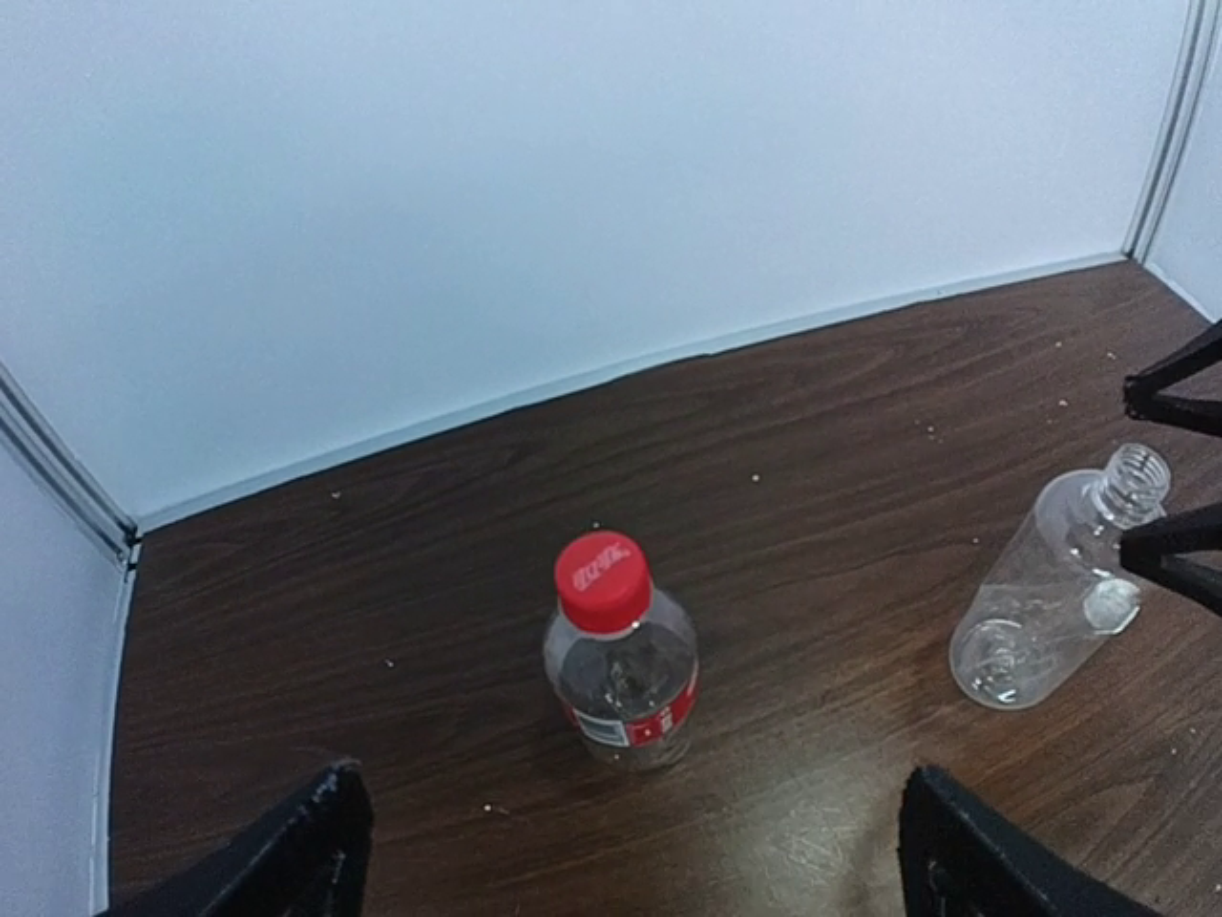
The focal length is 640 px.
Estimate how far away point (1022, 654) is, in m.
0.258
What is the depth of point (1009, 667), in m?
0.270
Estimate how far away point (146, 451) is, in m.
0.437
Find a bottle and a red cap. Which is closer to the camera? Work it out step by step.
Bottle: at (1054, 597), depth ≈ 22.4 cm
Red cap: at (604, 583), depth ≈ 19.9 cm
Compare the depths: 19.9 < 22.4
Closer to the camera: red cap
